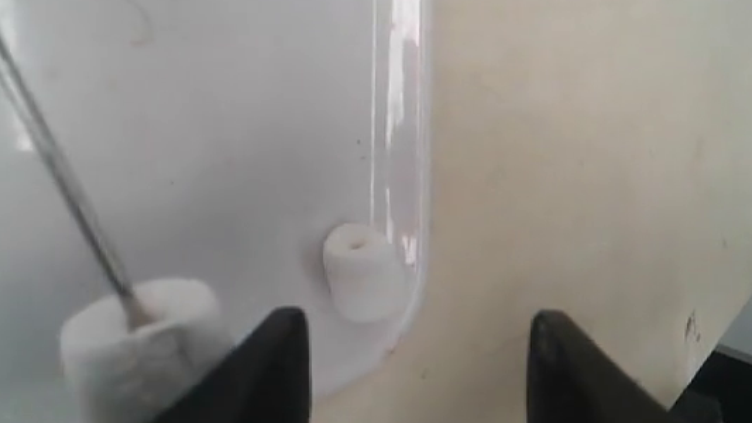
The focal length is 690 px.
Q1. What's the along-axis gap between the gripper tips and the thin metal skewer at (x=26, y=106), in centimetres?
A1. About 3.4 cm

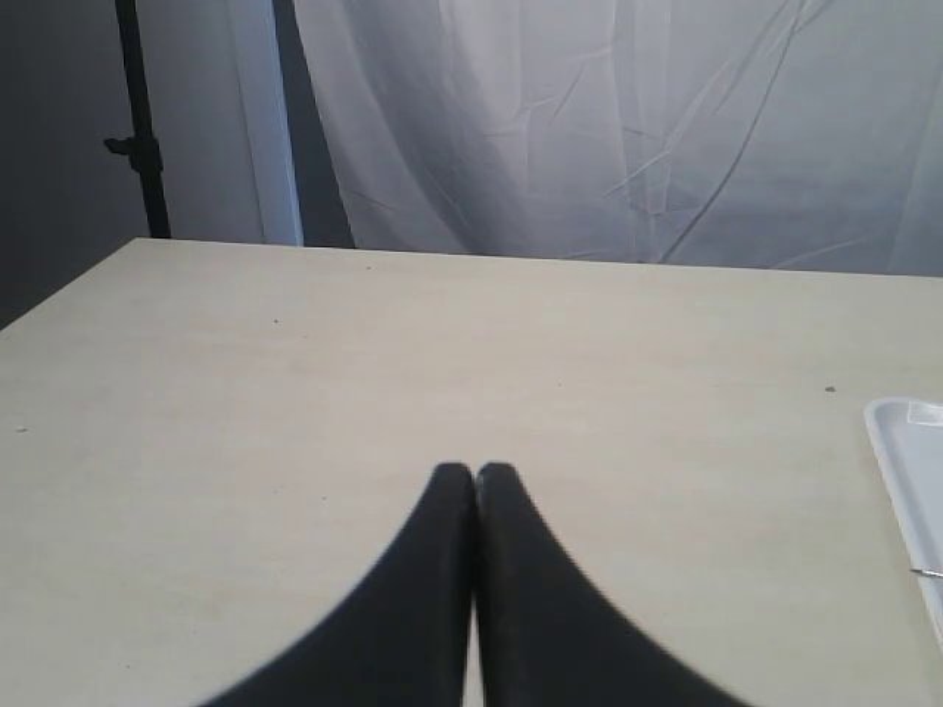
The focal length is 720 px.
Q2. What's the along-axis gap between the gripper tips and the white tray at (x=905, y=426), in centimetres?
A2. About 30.8 cm

